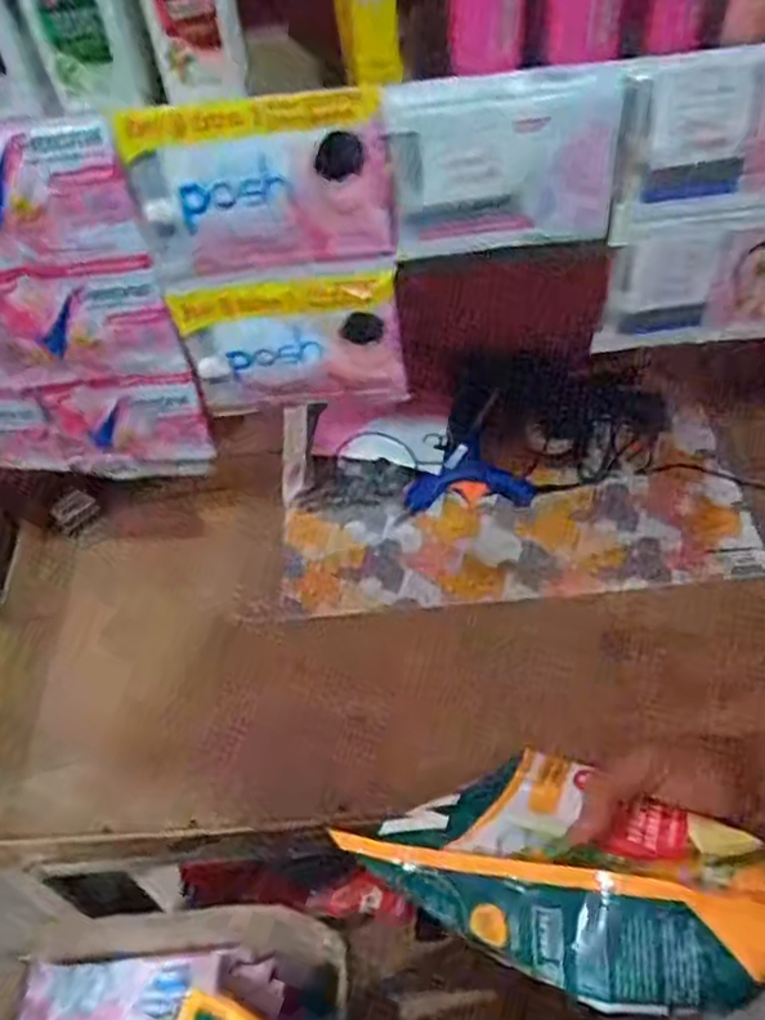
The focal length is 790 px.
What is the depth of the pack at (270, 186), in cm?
41.5
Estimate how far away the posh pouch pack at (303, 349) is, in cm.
48.5
